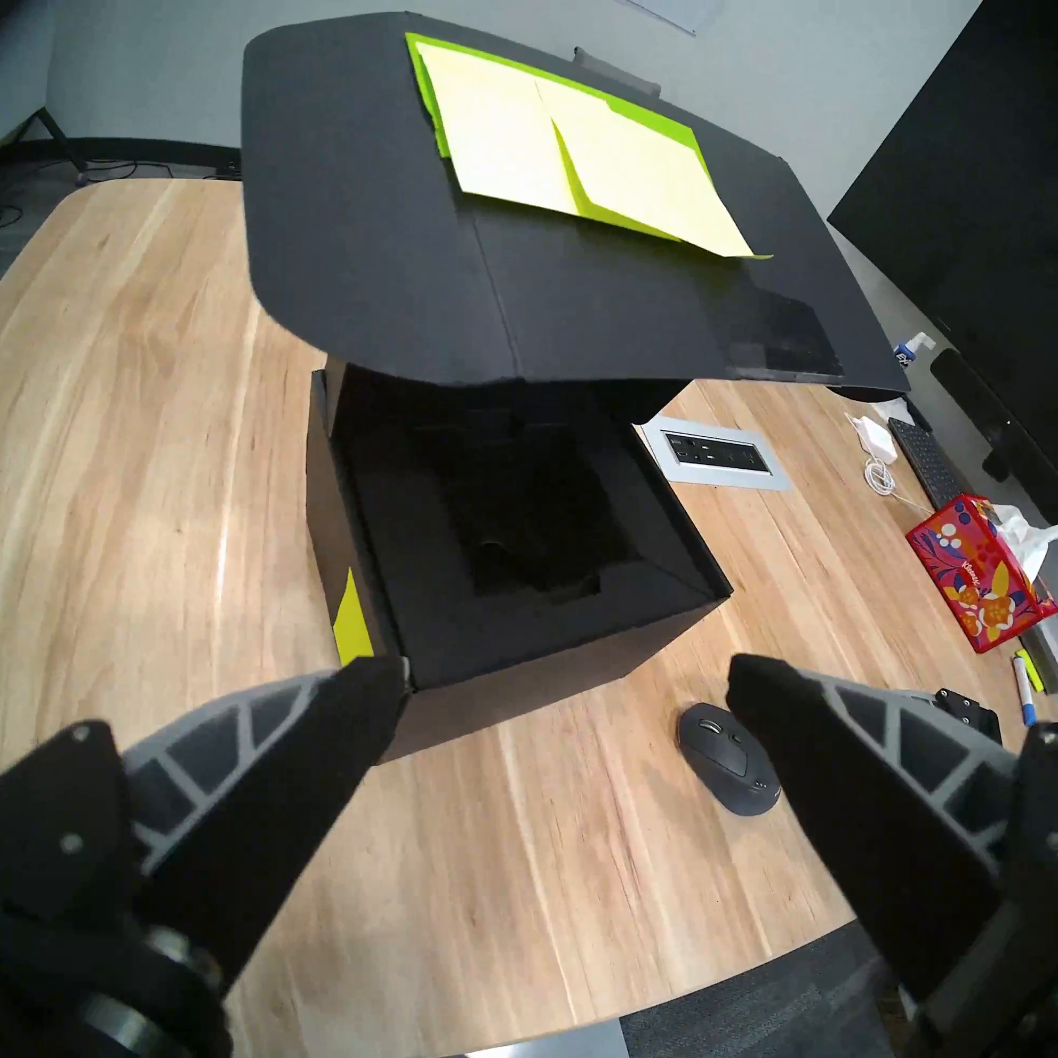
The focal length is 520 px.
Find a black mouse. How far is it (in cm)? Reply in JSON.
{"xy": [725, 754], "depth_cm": 40.8}
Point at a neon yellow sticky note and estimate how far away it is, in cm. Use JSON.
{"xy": [350, 626], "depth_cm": 27.9}
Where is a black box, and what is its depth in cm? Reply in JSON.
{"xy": [512, 534], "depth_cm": 30.6}
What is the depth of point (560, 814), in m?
0.360
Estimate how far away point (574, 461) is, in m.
0.369
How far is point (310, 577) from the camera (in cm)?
38.7
